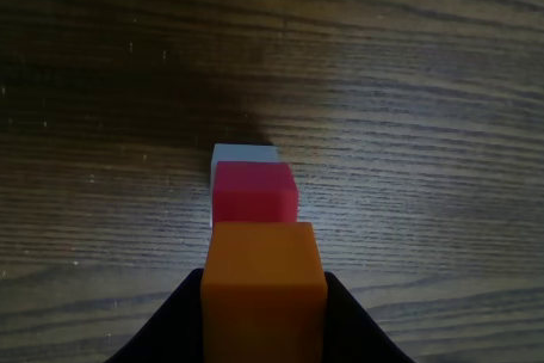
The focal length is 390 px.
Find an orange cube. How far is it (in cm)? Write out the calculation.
Position in the image: (264, 283)
Opposite edges: (201, 293), (326, 293)
Span in pixels = 326 - 201 = 125 px
True span ~ 2.6 cm
Distance = focal length * true span / span in pixels = 390 * 2.6 / 125 = 8.1 cm
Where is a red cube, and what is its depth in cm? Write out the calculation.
Position in the image: (254, 186)
Opposite edges: (214, 192), (297, 192)
Span in pixels = 297 - 214 = 83 px
True span ~ 2.5 cm
Distance = focal length * true span / span in pixels = 390 * 2.5 / 83 = 11.7 cm
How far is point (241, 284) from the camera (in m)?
0.080
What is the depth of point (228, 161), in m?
0.136
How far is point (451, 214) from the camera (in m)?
0.179
